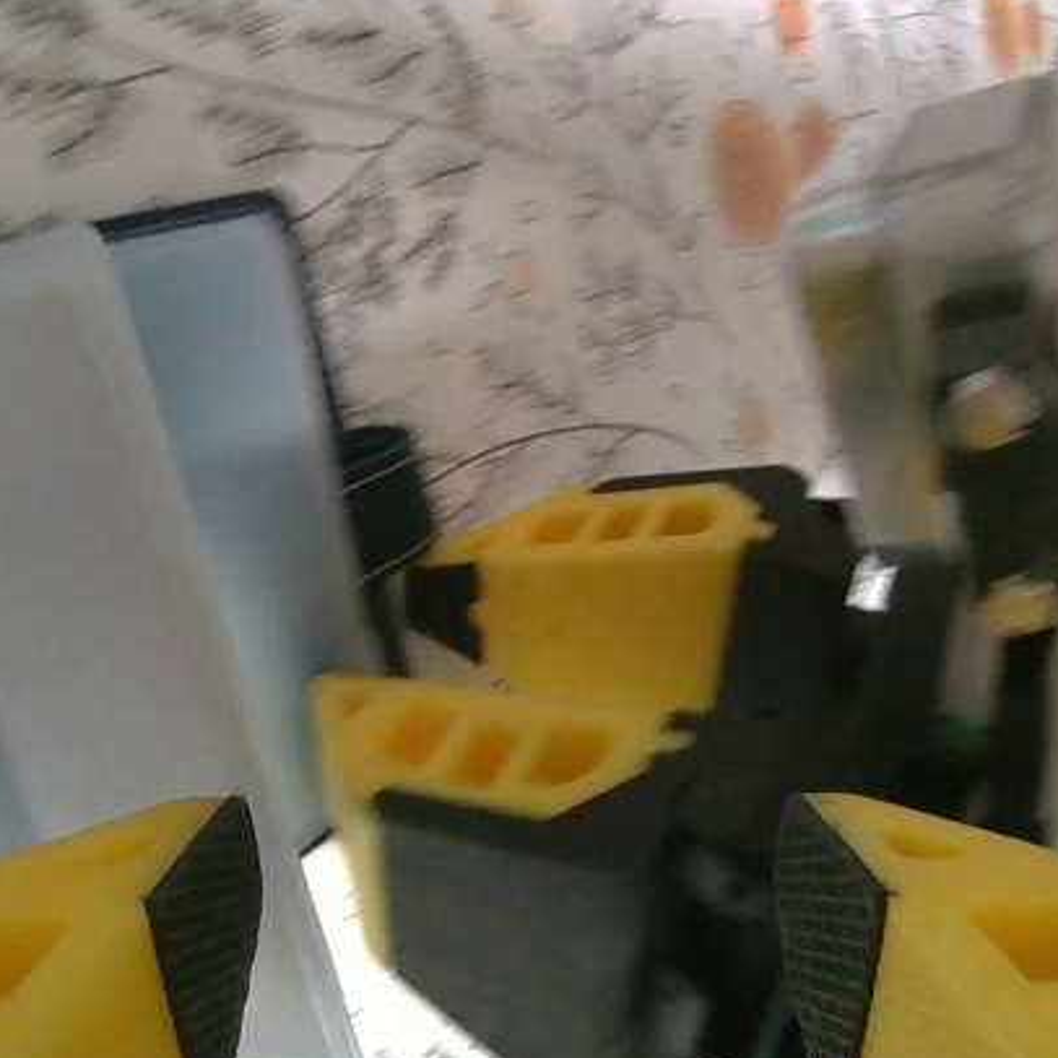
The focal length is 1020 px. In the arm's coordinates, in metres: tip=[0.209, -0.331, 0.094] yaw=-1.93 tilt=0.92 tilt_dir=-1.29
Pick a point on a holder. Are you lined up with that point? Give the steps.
Holder: pixel (191, 422)
Spot straight below the gripper: (162, 740)
Offset right in the picture: about 0.004 m
Offset up in the picture: about 0.045 m
Picture right, in the arm's axes = (cos(yaw), sin(yaw)) = (cos(-1.93), sin(-1.93)) = (-0.352, -0.936)
Picture up, in the arm's axes = (-sin(yaw), cos(yaw)) = (0.936, -0.352)
Move = offset right * picture right + offset up * picture up = 0.004 * (-0.352, -0.936) + 0.045 * (0.936, -0.352) = (0.041, -0.020) m
Target = tip + move = (0.209, -0.331) + (0.041, -0.020) = (0.250, -0.351) m
Distance to move = sqrt(0.041^2 + (-0.020)^2) = 0.046 m
Lined up (within 0.02 m)? 0.046 >= 0.02, so no
